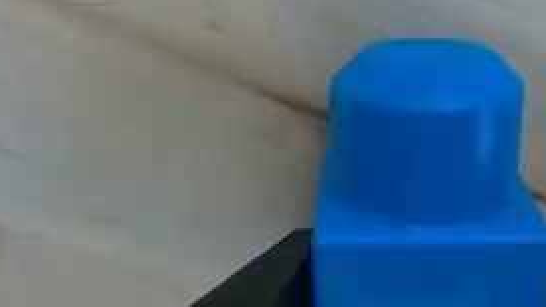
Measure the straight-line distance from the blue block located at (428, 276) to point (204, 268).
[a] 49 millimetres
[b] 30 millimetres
a
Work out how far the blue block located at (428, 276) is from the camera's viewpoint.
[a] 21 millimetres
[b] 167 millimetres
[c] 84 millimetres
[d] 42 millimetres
c
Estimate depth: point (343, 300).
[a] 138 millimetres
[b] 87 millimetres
b
